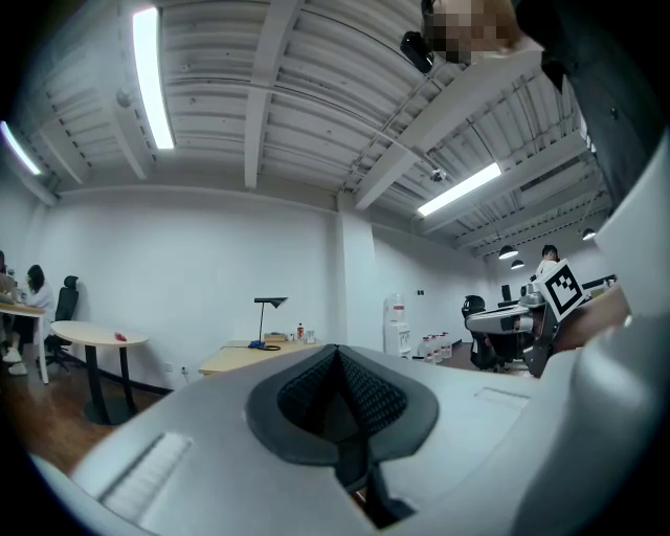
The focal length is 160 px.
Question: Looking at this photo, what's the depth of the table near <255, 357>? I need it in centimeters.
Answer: 100.1 centimeters.

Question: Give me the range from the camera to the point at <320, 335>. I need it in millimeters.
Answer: 2002 millimeters.

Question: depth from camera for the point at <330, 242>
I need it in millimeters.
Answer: 2427 millimeters.

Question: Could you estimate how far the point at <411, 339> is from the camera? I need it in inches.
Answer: 103.4 inches.

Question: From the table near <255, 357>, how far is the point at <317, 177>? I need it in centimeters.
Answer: 246.4 centimeters.

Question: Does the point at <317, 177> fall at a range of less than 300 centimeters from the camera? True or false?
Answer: True.

